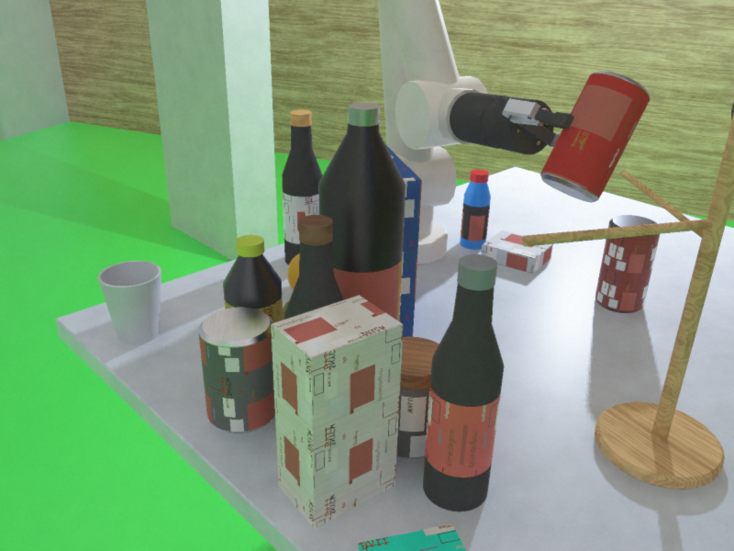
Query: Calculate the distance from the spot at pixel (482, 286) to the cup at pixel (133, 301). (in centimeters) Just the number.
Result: 46.3
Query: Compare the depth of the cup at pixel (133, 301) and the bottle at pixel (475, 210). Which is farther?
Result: bottle
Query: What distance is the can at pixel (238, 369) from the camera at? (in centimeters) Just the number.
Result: 66.0
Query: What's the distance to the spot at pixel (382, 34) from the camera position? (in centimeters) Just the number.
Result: 98.9
